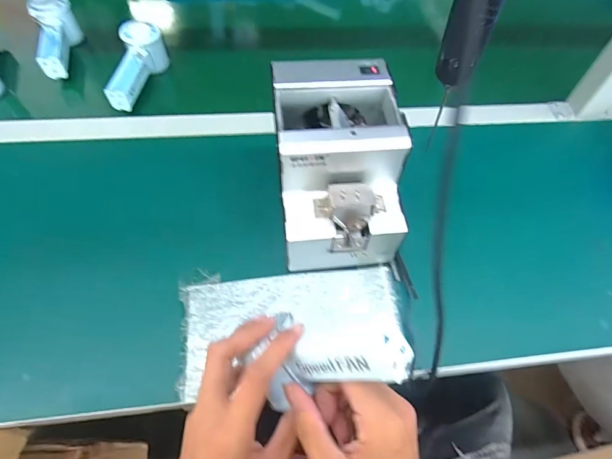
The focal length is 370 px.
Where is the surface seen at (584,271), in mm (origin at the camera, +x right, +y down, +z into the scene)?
(438, 66, 549)

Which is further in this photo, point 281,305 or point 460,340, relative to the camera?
point 460,340

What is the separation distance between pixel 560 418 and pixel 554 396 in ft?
0.19

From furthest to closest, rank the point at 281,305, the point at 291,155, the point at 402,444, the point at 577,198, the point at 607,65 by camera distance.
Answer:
the point at 577,198
the point at 607,65
the point at 281,305
the point at 291,155
the point at 402,444

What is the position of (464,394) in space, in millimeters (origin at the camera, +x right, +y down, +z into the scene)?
(276, 287, 621)

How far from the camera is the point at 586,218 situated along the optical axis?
1.792 ft

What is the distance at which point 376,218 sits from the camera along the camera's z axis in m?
0.36

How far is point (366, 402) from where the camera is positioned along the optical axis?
240 millimetres

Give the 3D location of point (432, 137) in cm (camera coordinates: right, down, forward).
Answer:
(23.8, -17.2, 66.9)

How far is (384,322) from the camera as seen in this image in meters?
0.39

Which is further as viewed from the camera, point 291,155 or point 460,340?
point 460,340

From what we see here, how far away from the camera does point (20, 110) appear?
0.59 meters

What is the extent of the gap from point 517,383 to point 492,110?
86.0 centimetres

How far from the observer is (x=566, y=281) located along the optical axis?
0.57 meters

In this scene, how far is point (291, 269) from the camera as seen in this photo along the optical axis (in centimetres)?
40.8

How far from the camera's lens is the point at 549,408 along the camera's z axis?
1010 millimetres

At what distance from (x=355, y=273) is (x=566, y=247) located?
0.39m

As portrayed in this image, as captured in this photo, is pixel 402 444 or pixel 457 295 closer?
pixel 402 444

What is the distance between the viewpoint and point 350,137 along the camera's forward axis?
1.102 feet

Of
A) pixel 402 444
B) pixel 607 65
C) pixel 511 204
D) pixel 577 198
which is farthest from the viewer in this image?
pixel 511 204

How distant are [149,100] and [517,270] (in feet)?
2.26

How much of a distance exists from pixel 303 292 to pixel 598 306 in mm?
474

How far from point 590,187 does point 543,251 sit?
0.12 meters
